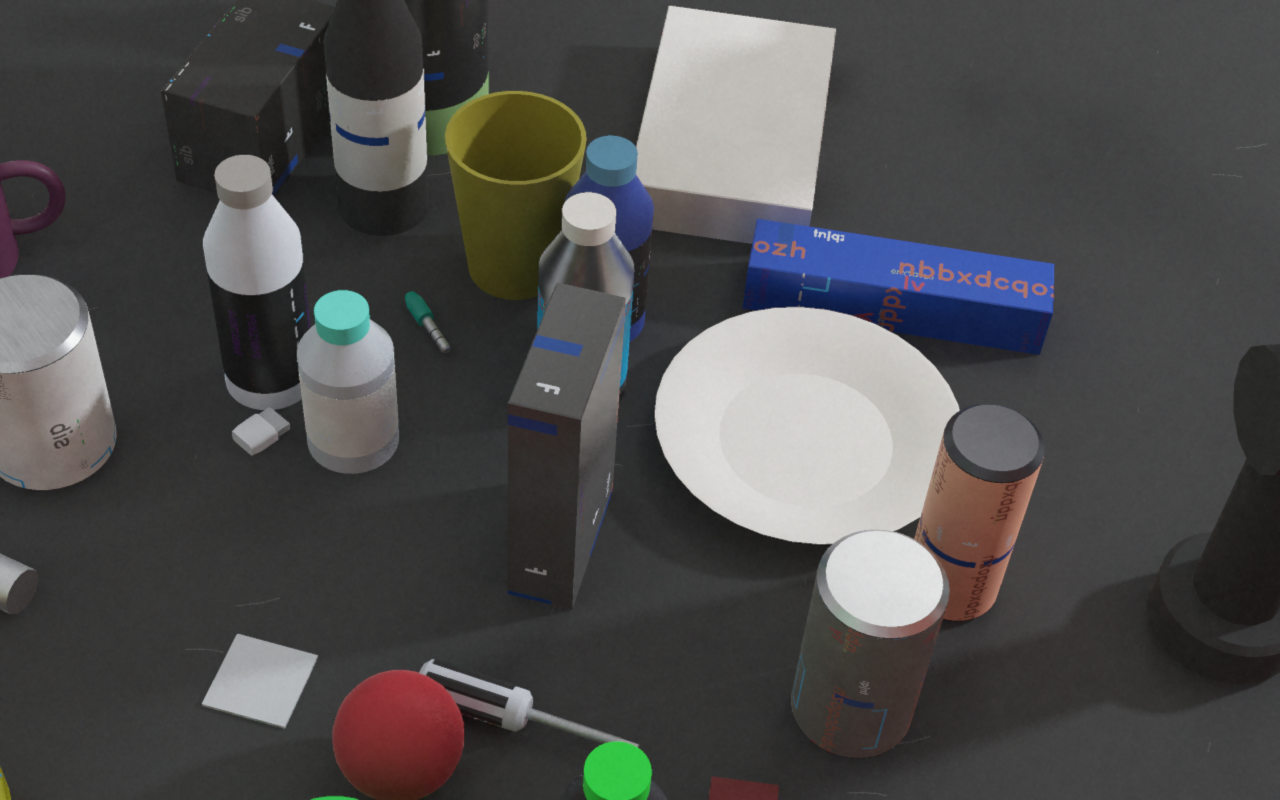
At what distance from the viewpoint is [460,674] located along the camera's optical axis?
1007mm

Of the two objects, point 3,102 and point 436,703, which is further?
point 3,102

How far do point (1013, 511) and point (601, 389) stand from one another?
0.741 feet

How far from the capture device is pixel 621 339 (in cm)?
101.7

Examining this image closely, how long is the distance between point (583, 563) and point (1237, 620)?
360mm

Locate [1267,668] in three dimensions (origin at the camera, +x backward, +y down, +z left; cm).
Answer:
(-104.4, 14.8, -34.5)

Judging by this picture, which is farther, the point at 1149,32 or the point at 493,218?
the point at 1149,32

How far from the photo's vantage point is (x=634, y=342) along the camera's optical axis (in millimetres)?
1202

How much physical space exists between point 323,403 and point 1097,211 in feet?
1.838

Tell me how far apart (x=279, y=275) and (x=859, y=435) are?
1.178ft

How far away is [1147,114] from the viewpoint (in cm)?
137.7

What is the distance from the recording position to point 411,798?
954 mm

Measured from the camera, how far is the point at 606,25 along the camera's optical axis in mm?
1411

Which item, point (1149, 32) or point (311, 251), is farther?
point (1149, 32)

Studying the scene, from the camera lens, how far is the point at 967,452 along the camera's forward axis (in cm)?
98.1

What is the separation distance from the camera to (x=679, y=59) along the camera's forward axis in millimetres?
1328

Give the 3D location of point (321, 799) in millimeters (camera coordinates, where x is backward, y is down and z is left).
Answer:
(-883, 186, 148)

